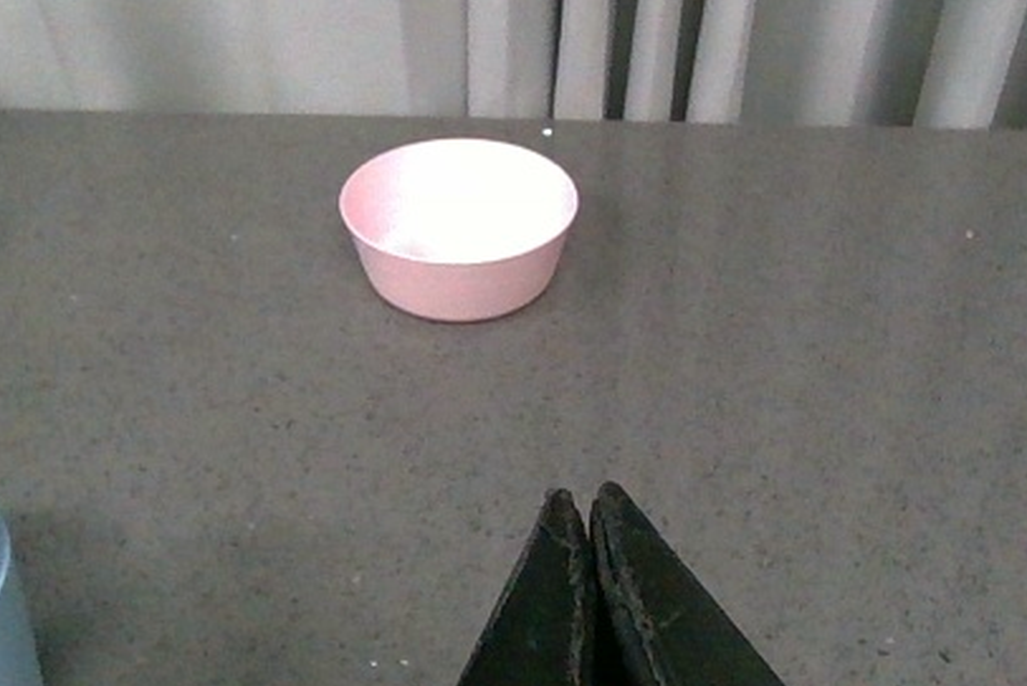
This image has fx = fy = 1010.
Checking: how far is the pink bowl from my camera right now in metres? Tell me briefly.
=> The estimated depth of the pink bowl from the camera is 0.564 m.
For a two-finger grasp, how wide is the pink bowl in metres? Tell me briefly.
=> Measured across, the pink bowl comes to 0.110 m.
